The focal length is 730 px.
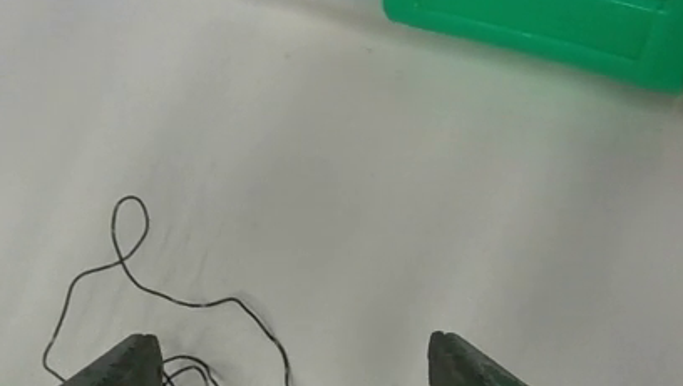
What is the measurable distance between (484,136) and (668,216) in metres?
0.077

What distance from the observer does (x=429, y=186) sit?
0.304 m

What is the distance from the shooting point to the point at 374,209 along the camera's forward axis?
31.1cm

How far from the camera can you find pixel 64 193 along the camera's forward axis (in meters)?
0.393

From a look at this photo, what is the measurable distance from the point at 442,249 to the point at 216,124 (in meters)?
0.138

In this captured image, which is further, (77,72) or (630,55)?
(77,72)

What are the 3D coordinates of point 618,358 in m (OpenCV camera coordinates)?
(0.096, 0.058, 0.252)

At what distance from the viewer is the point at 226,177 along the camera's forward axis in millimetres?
350

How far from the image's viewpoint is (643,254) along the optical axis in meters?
0.261

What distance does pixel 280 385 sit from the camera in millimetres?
299

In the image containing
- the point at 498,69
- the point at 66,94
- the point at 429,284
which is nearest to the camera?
the point at 429,284

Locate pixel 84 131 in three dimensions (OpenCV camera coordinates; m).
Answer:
(-0.145, -0.034, 0.403)

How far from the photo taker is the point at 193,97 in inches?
14.84

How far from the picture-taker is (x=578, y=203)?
0.277 meters

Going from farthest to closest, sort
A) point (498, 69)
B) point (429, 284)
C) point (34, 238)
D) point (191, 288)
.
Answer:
point (34, 238)
point (191, 288)
point (498, 69)
point (429, 284)

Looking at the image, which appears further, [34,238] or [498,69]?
[34,238]

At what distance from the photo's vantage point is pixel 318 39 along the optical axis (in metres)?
0.356

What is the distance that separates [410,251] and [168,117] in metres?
0.158

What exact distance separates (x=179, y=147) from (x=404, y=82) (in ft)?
0.393

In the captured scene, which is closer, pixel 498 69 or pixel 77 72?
pixel 498 69

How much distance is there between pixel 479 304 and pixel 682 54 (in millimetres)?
109

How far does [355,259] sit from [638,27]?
0.136 m

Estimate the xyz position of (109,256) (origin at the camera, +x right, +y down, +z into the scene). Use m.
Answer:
(-0.119, 0.033, 0.363)
